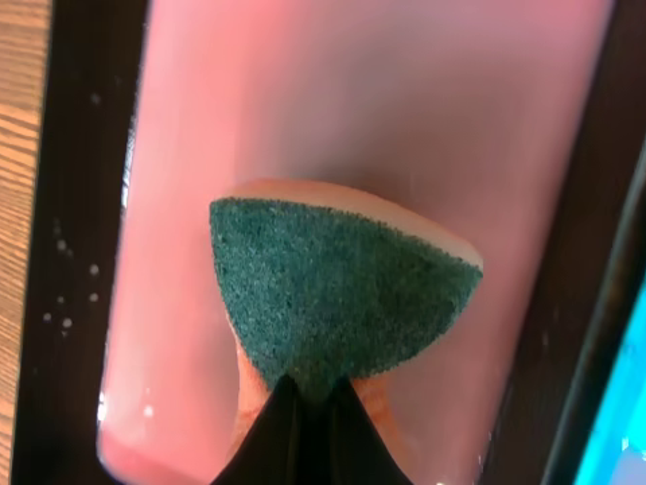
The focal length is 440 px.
Q: Tell me the width of the green sponge in the real world. I need it in mm. No need to be exact. Tell me briefly.
A: Approximately 49 millimetres.
